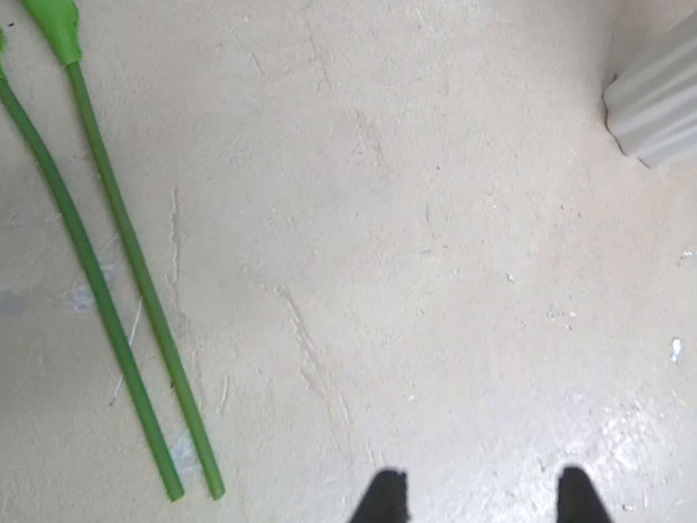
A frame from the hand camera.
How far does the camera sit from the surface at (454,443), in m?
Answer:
About 0.284 m.
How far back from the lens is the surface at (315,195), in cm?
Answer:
Roughly 28.7 cm from the viewpoint.
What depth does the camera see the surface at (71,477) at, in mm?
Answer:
Close to 263 mm.
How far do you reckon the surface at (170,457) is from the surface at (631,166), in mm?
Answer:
Just about 246 mm.
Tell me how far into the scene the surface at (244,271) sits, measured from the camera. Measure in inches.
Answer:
Estimated at 11.0 in.
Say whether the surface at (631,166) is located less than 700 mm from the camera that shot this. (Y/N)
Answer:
Y.
